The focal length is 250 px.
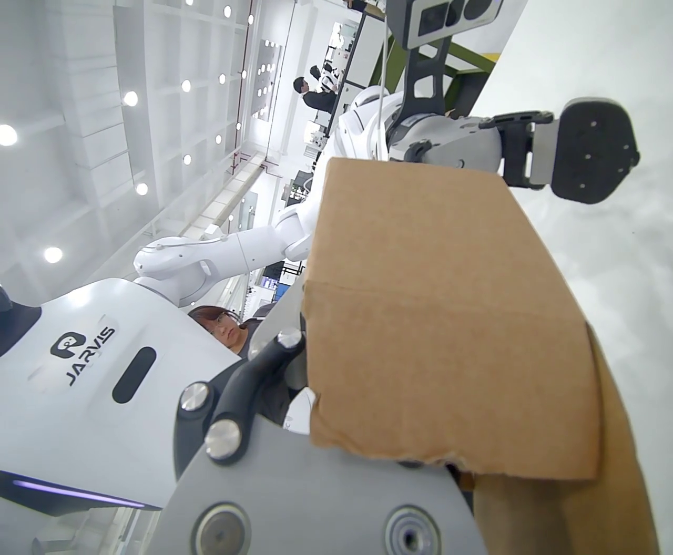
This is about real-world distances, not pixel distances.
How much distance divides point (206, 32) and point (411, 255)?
7.203 metres

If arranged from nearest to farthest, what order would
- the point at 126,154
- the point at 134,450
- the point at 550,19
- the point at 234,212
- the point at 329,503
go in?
the point at 329,503
the point at 134,450
the point at 550,19
the point at 126,154
the point at 234,212

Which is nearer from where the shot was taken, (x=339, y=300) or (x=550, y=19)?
(x=339, y=300)

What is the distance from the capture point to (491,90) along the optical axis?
0.436m

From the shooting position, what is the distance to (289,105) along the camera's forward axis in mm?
6334

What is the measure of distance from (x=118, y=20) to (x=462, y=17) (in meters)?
5.724

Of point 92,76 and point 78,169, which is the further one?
point 78,169

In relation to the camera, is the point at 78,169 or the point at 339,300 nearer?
the point at 339,300

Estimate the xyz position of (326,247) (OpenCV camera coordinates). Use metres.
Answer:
(0.000, -0.005, 0.075)

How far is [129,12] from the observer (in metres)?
3.264

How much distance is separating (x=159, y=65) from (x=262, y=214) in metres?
3.426

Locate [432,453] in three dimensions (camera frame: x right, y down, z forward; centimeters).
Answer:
(2.3, 4.0, 5.0)

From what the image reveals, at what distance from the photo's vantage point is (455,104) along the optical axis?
2.738 feet

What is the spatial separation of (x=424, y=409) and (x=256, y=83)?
8.108 metres

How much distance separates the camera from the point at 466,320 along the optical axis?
2.40 inches

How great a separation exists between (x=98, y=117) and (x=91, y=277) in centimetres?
251.6

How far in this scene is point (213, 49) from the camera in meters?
5.126

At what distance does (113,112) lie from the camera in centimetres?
375.4

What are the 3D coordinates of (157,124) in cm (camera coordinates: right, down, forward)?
(-316.1, -266.5, 449.4)

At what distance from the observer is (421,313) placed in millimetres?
62

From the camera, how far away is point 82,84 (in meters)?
3.178

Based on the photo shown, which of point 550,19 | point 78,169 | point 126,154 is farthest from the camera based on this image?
point 126,154

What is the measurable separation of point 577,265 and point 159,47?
6.178 meters
